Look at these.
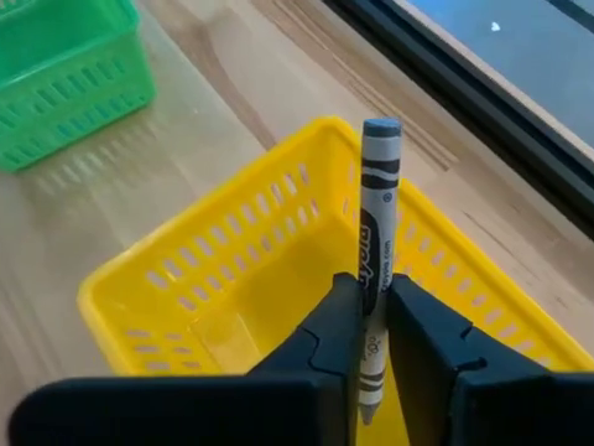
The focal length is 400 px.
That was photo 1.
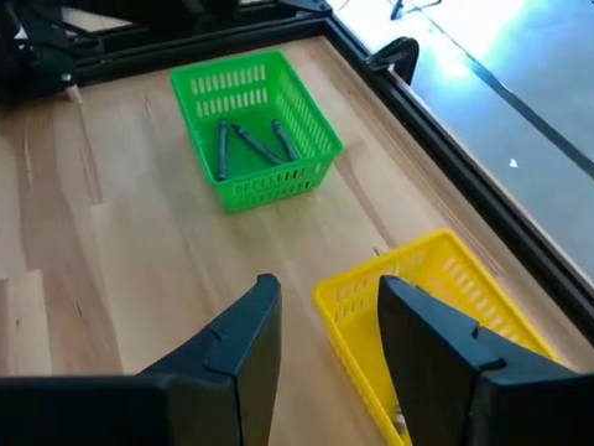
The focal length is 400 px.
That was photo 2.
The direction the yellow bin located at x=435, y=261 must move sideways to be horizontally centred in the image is left.
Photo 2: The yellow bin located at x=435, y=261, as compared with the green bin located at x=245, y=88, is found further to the right in the image.
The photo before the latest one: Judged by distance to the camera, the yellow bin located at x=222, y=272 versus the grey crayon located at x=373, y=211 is farther.
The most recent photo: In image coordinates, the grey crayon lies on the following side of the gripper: left.
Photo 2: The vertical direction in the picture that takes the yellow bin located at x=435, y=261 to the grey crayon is up.
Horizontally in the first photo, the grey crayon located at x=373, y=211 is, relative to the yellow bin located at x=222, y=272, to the right.
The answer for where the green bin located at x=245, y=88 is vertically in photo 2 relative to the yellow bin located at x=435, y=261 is up.
